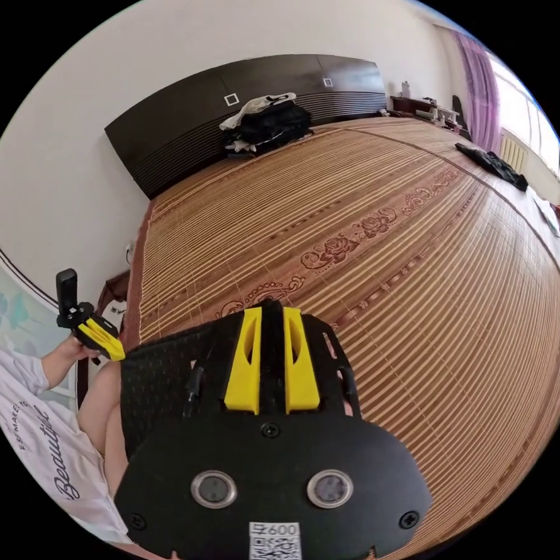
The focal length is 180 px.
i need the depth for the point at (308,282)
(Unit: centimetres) 28.2 cm.
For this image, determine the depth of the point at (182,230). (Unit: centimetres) 49.7 cm.
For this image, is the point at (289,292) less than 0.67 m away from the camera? Yes.
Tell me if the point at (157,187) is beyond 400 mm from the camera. Yes.
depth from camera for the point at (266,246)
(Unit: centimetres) 35.4 cm.
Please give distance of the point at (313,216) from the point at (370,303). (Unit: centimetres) 22.7 cm.
